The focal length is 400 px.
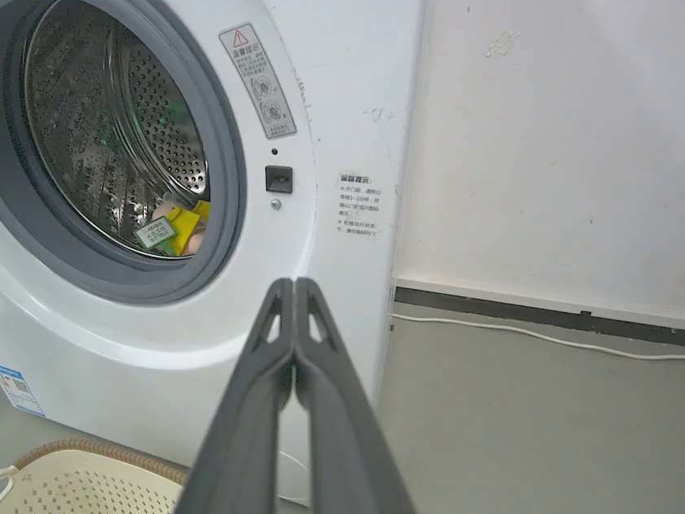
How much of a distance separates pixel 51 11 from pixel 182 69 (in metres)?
0.206

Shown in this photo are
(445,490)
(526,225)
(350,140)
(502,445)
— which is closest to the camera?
(350,140)

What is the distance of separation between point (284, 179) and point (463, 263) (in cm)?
65.7

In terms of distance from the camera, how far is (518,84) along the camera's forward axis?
71.7 centimetres

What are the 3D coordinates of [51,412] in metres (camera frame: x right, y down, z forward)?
(-0.477, 0.256, 0.578)

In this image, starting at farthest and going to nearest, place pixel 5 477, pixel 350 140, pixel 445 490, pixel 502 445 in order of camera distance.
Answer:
pixel 502 445, pixel 445 490, pixel 5 477, pixel 350 140

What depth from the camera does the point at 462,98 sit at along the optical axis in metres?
0.746

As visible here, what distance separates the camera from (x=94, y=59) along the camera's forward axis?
41.1cm

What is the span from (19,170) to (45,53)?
0.141m

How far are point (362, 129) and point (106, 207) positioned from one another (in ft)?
1.358

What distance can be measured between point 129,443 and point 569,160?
0.880 metres

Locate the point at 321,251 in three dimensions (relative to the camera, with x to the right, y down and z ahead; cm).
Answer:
(-1.8, -0.5, 32.2)

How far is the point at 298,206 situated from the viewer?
32.8 centimetres

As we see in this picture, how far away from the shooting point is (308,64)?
258 millimetres

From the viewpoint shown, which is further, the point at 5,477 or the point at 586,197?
the point at 586,197

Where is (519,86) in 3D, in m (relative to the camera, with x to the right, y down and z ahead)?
(0.294, -0.288, 0.718)

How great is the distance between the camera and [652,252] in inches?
31.66

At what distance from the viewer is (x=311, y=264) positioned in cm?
33.0

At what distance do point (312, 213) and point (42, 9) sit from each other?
0.334 metres

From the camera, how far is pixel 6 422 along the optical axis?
2.010 ft

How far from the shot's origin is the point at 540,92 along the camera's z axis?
717 millimetres

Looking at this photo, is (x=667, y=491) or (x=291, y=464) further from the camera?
(x=667, y=491)
